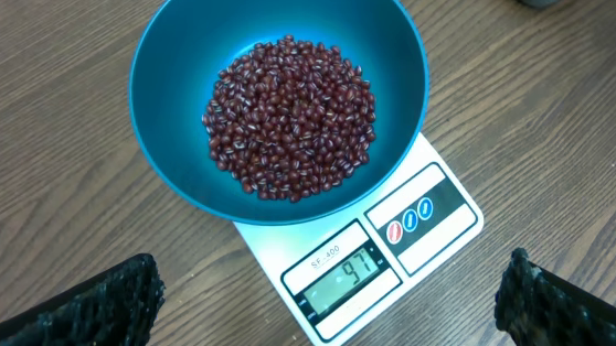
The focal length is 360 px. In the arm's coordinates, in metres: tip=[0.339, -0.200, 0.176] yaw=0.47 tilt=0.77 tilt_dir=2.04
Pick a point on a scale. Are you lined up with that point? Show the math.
Scale: pixel (342, 261)
Going straight down, the gripper lands at: (332, 269)
Gap right in the image ≈ 0.007 m
Gap up in the image ≈ 0.005 m
Image right, in the arm's axes = (cos(yaw), sin(yaw)) = (cos(0.47), sin(0.47)) = (0.892, 0.453)
Image up, in the arm's axes = (-sin(yaw), cos(yaw)) = (-0.453, 0.892)
Move = gap right * image right + gap up * image up = 0.007 * (0.892, 0.453) + 0.005 * (-0.453, 0.892) = (0.004, 0.008) m
Goal = tip + move = (0.339, -0.200) + (0.004, 0.008) = (0.343, -0.192) m
Length of the move = sqrt(0.004^2 + 0.008^2) = 0.009 m
Lined up (within 0.02 m)? 0.009 < 0.02, so yes
